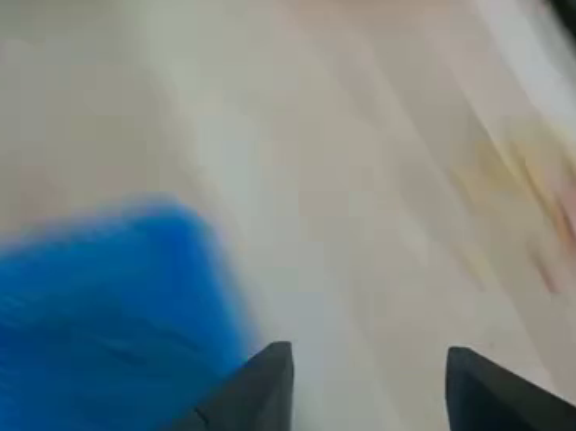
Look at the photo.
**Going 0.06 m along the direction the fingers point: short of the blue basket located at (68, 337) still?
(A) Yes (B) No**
A

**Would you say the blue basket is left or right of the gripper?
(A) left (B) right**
A

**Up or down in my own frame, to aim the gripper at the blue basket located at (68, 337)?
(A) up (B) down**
B

